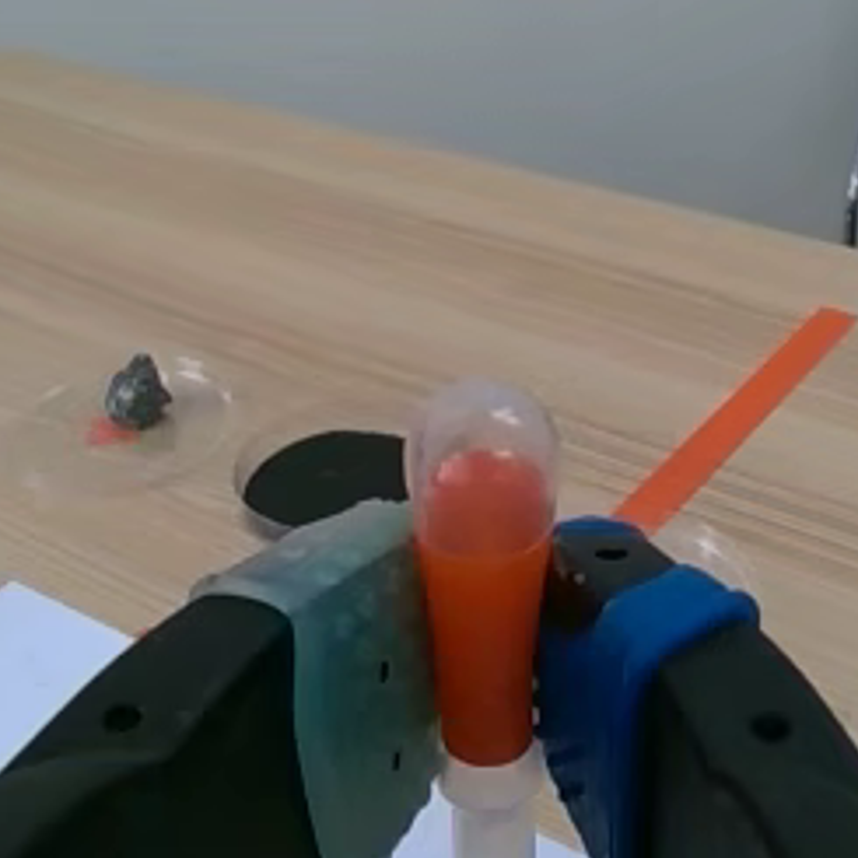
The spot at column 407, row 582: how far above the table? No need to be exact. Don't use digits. twenty-four centimetres
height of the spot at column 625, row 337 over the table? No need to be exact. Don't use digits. zero centimetres
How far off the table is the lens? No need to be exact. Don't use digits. thirty-one centimetres
